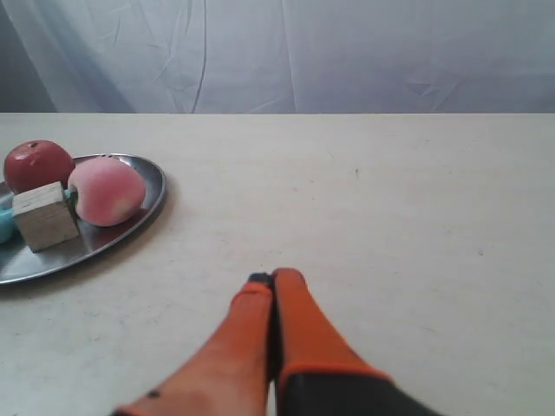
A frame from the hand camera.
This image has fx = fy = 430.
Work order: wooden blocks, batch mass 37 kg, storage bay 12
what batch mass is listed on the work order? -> The listed batch mass is 37 kg.
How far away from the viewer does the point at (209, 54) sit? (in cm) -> 83.5 centimeters.
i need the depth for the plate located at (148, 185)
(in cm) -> 54.3 centimeters.
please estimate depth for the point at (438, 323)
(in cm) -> 33.1 centimeters.
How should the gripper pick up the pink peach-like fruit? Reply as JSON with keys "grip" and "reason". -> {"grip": "gentle, around the sides", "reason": "avoid bruising or denting it"}
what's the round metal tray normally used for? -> Holding or serving items
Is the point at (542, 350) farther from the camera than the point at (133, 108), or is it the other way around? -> The point at (133, 108).
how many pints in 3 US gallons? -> 24 US pints
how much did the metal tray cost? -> I can't tell the tray's price from a photo.
